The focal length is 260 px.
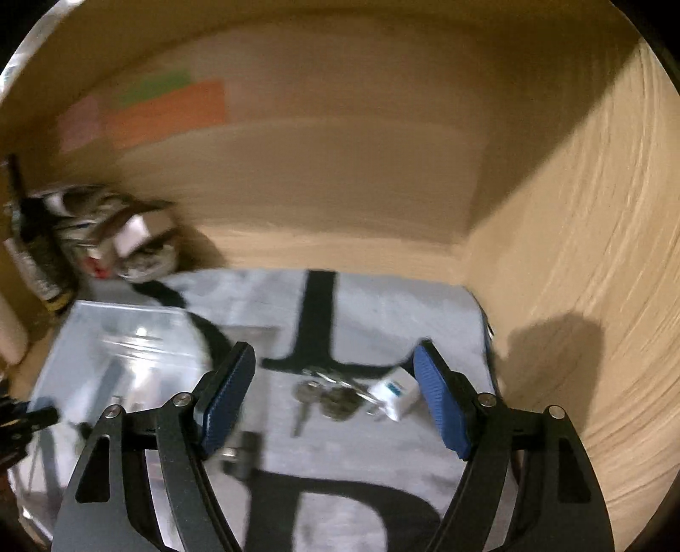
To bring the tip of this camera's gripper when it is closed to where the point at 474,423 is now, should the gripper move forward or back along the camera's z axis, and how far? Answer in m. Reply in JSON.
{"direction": "back", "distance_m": 0.069}

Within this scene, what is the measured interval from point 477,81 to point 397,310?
0.295m

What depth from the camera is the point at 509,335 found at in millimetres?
215

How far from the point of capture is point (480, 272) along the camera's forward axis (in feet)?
0.946

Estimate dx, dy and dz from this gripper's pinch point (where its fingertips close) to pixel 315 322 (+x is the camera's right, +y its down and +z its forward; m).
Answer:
(-0.021, 0.009, 0.163)

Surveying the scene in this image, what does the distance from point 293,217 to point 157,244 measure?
8.16 inches

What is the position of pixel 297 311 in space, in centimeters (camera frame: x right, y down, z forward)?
(-4.1, 3.4, 30.2)

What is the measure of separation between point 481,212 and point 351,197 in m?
0.169

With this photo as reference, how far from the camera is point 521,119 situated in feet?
0.561

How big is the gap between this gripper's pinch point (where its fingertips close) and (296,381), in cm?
13.0

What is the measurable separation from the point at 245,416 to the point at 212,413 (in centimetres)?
17.2

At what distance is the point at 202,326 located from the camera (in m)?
0.279

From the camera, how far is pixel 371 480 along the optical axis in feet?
0.544

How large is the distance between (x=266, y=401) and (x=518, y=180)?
1.075 ft

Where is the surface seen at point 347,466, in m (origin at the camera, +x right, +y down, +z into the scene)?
(0.011, 0.152, 0.177)

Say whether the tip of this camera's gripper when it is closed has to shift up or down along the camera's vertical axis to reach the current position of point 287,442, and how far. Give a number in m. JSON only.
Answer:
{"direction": "down", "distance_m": 0.101}

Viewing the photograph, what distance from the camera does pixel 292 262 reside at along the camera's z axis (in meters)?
0.392

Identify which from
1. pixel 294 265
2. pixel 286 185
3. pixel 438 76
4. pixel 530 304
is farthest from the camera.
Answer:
pixel 294 265

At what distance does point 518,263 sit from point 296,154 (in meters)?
0.276

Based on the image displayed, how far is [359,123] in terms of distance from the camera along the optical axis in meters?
0.259

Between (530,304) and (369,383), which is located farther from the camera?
(369,383)

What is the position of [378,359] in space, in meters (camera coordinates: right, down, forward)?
(0.047, 0.080, 0.259)

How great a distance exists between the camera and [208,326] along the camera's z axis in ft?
0.920

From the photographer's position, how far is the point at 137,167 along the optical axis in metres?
0.289

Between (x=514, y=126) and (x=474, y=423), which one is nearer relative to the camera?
(x=474, y=423)

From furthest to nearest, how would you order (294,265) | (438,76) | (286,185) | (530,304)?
(294,265), (286,185), (438,76), (530,304)
